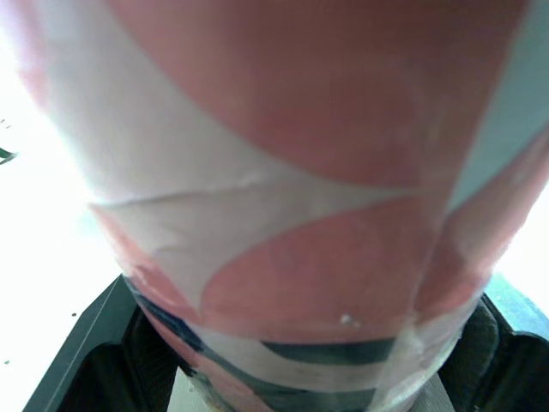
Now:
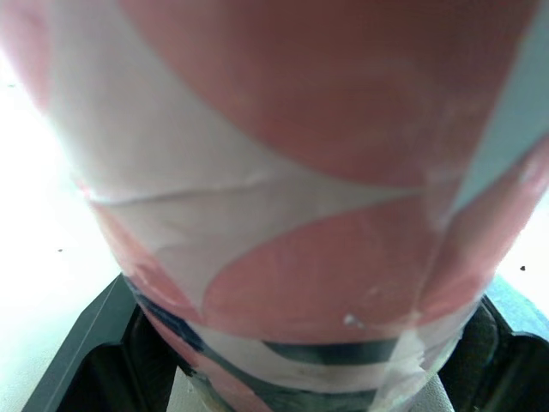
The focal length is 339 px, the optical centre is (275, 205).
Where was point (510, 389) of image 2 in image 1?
on the gripper
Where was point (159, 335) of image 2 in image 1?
on the gripper
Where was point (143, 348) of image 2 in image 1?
on the gripper
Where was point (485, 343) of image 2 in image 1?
on the gripper
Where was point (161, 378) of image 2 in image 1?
on the gripper
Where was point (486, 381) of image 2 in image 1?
on the gripper
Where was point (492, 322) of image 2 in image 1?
on the gripper
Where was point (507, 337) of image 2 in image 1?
on the gripper
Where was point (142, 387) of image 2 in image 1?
on the gripper
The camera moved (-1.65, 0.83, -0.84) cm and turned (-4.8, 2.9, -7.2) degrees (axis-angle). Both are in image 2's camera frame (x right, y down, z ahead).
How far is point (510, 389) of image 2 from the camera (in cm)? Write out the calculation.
Same point in image 1: it moves with the camera, so can't triangulate
Depth by eye ≈ 6.2 cm
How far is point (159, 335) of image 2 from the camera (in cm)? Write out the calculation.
Same point in image 1: it moves with the camera, so can't triangulate
Depth by eye ≈ 7.0 cm
